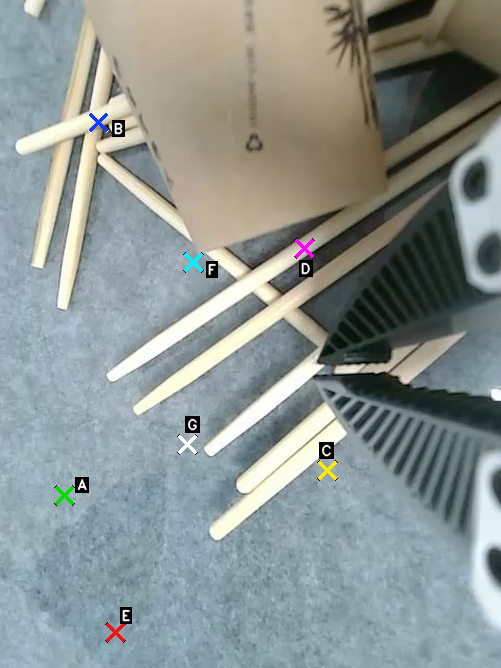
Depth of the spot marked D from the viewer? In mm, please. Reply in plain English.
Around 142 mm.
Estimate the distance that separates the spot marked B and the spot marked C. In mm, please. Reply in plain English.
Around 132 mm.
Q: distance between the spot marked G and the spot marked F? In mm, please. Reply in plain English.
About 58 mm, straight-line.
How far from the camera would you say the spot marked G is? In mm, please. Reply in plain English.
Approximately 153 mm.
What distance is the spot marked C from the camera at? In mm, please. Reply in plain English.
Roughly 145 mm.
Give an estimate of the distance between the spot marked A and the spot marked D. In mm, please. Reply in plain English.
It comes to 115 mm.
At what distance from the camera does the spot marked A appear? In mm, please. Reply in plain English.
Its depth is about 162 mm.
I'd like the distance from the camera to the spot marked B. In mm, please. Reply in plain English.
Maybe 153 mm.
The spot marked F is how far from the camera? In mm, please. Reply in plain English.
Estimated at 151 mm.
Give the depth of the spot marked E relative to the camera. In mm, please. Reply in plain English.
About 160 mm.
